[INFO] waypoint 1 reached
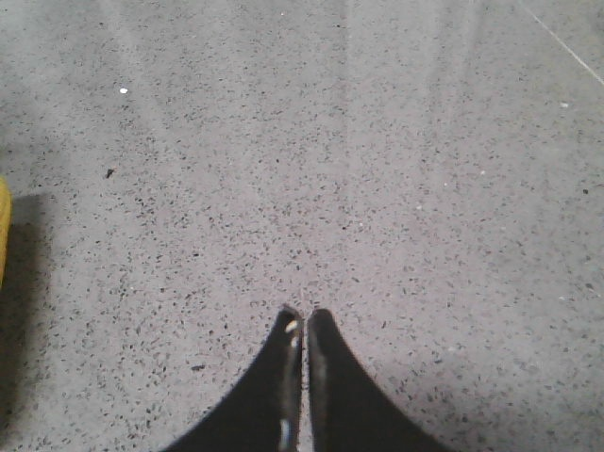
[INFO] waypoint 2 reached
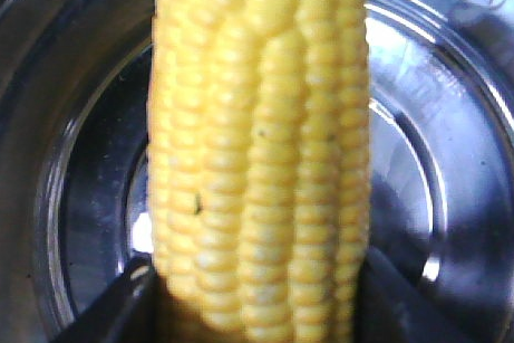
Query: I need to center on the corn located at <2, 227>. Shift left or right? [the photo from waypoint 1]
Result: left
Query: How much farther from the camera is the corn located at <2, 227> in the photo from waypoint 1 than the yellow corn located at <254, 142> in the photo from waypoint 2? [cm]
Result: 16.1
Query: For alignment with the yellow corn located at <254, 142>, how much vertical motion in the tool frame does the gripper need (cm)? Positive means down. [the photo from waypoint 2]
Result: -4.1
